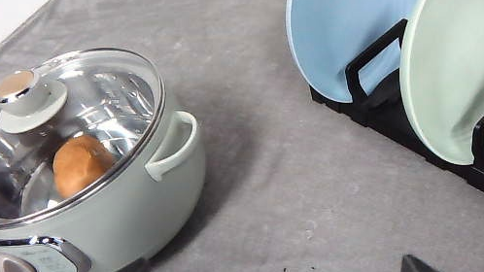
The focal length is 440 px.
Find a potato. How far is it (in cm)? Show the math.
Pixel: (81, 164)
Opposite edges: (53, 180), (102, 144)
Span in the image = √((102 − 53)² + (180 − 144)²) = 61 px
Actual span ≈ 6.3 cm
Depth = focal length × actual span ÷ span in the image = 440 × 6.3 ÷ 61 = 45.4 cm
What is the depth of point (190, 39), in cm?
75.1
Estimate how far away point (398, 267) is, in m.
0.413
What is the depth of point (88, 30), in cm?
85.4
